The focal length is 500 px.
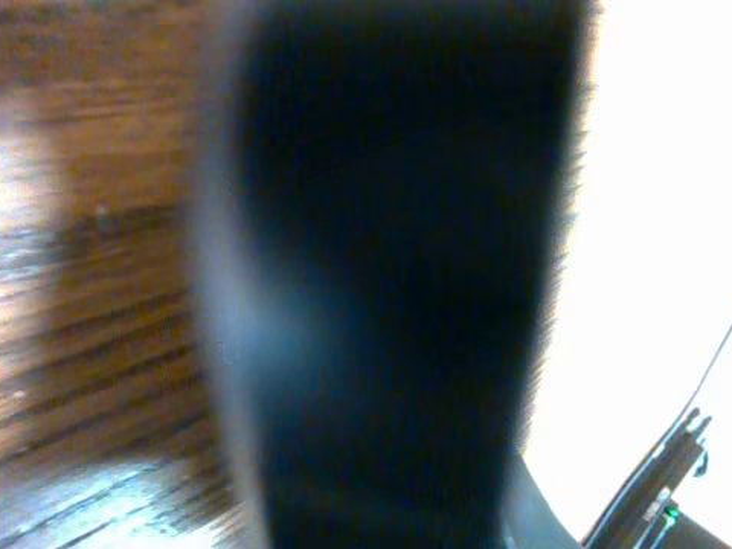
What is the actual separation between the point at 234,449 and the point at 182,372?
1.8 centimetres

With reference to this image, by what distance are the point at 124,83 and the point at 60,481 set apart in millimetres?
47

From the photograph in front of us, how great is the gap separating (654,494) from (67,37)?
468 mm

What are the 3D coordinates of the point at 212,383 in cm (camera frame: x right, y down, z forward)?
(-2.1, 1.5, 7.0)

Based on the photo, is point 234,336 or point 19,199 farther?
point 234,336

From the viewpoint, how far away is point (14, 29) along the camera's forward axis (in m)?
0.042

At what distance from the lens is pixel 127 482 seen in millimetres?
68

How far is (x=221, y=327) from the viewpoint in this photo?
6.7 cm

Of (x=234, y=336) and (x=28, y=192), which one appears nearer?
(x=28, y=192)

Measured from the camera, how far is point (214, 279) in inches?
2.50

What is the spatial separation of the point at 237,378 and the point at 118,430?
16mm

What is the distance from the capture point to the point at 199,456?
74mm

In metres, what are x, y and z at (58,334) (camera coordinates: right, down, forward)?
(-0.032, 0.006, 0.055)

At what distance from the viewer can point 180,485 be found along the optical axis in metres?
0.075

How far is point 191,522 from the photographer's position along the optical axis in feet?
0.261

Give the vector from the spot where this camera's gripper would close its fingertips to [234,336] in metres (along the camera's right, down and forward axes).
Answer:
(-0.025, -0.026, -0.026)

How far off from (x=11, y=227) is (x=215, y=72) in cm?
2.5

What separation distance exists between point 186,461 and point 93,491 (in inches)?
0.46

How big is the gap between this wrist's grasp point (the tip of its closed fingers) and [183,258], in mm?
58

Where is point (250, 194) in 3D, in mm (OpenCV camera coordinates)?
(-14, -10, 63)

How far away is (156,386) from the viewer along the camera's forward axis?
0.065 meters

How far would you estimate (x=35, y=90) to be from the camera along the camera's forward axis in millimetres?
44
